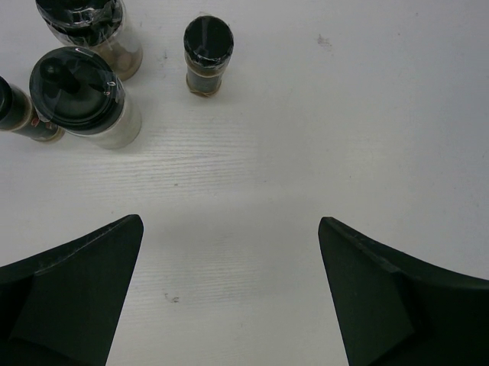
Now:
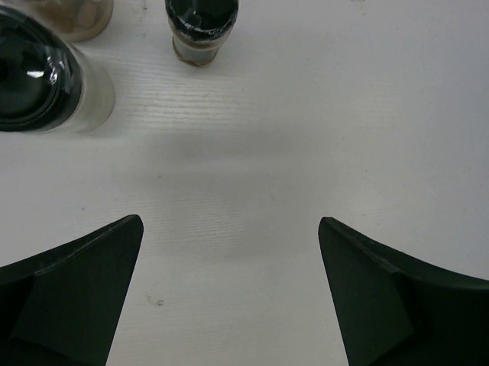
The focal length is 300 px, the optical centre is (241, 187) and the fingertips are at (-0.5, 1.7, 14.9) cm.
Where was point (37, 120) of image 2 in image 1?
[92, 120]
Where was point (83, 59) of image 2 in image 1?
[124, 87]
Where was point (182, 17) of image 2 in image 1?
[195, 50]
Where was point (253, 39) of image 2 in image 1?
[246, 76]
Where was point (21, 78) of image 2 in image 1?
[88, 91]
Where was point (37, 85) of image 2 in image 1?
[97, 96]
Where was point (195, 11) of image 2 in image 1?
[204, 47]
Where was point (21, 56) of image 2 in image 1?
[88, 77]
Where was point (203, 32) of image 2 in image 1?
[210, 60]
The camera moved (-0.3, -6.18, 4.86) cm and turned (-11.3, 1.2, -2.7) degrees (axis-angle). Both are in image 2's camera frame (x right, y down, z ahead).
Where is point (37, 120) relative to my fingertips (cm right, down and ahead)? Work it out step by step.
Match in image 1: (92, 120)
Lens distortion: small
Corrected for the turn = (92, 120) rotated by (11.3, -1.2, 2.7) degrees = (78, 45)
Shift in y = 45 - 120 = -75 px
Pixels from centre = 45 - 187 = -142 px
Depth = (focal length * move down - pixels from centre * move ahead) / shift = (300 * (-6.18) - (-142) * 4.86) / (-75) = (-1854 - (-690.12)) / (-75) = -1163.88 / (-75) = 15.5 cm
Right of the camera ~ -10.7 cm
Down from the camera ~ -3.6 cm
Offset = (right, down, depth) - fingertips = (-10.7, -3.6, 15.5) - (-0.5, 1.7, 14.9) = (-10.2, -5.3, 0.6) cm
Between the fingers? no
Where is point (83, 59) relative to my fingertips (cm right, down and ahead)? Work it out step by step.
Match in image 1: (124, 87)
Lens distortion: small
Corrected for the turn = (124, 87) rotated by (11.3, -1.2, 2.7) degrees = (112, 8)
Shift in y = 8 - 59 = -51 px
Pixels from centre = 8 - 187 = -179 px
Depth = (focal length * move down - pixels from centre * move ahead) / shift = (300 * (-6.18) - (-179) * 4.86) / (-51) = (-1854 - (-869.94)) / (-51) = -984.06 / (-51) = 19.3 cm
Right of the camera ~ -10.4 cm
Down from the camera ~ -8.4 cm
Offset = (right, down, depth) - fingertips = (-10.4, -8.4, 19.3) - (-0.5, 1.7, 14.9) = (-9.9, -10.1, 4.4) cm
Between the fingers? no
